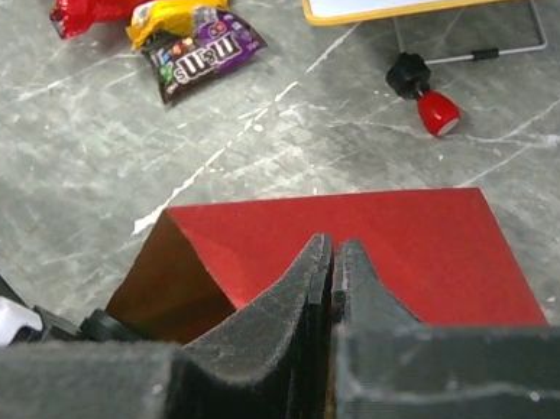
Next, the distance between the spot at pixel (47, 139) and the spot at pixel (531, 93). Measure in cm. 47.8 cm
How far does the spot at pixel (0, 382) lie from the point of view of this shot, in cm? 4.4 cm
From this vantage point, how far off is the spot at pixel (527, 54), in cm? 54.8 cm
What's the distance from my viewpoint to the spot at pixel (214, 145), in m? 0.557 m
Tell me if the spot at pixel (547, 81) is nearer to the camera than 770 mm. Yes
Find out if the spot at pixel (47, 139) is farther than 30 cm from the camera Yes
